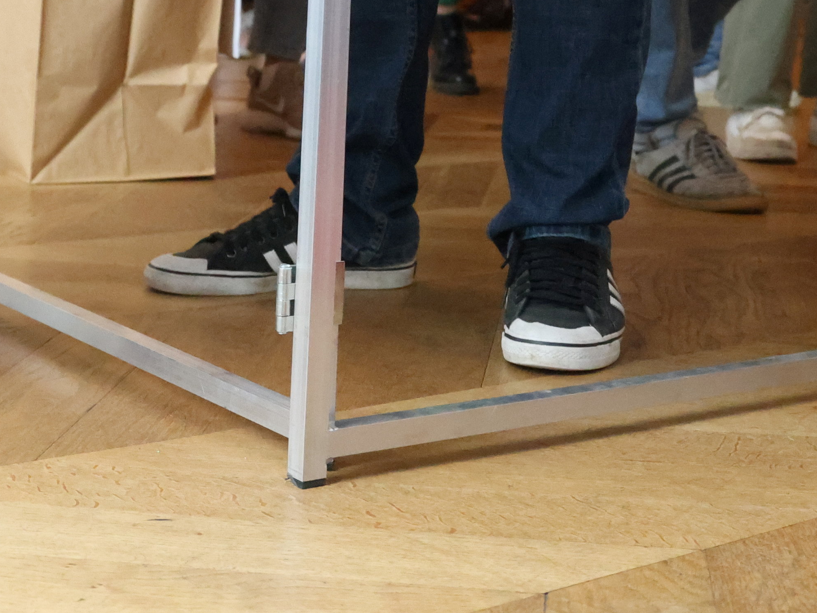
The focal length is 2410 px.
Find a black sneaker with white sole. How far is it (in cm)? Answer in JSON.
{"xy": [257, 260], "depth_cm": 237.6}
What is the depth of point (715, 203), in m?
2.926
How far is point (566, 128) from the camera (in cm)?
216.4
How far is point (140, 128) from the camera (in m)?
3.010
